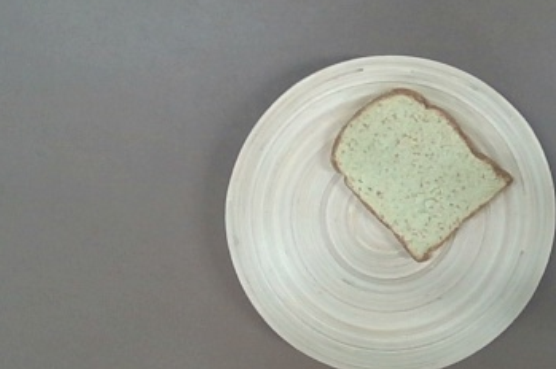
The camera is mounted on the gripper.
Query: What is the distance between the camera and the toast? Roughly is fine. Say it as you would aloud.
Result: Twenty-two inches.
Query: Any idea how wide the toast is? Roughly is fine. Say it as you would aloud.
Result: Five inches.
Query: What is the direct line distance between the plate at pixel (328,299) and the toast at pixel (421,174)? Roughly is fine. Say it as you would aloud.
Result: Six inches.
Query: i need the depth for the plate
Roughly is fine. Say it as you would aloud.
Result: Twenty-four inches.
